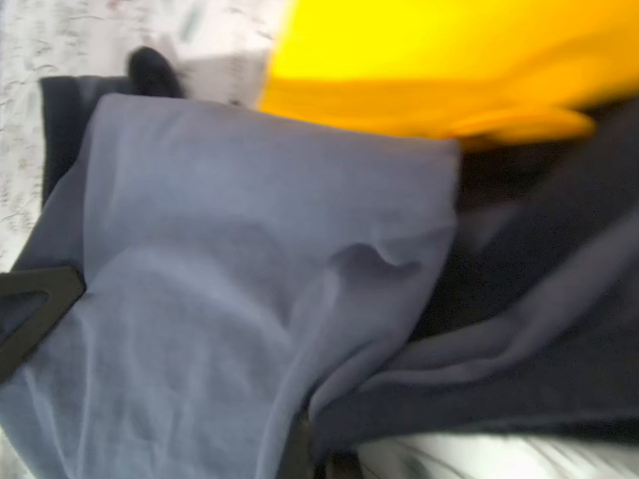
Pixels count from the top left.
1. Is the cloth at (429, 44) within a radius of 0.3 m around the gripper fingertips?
yes
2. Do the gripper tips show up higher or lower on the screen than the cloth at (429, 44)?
lower
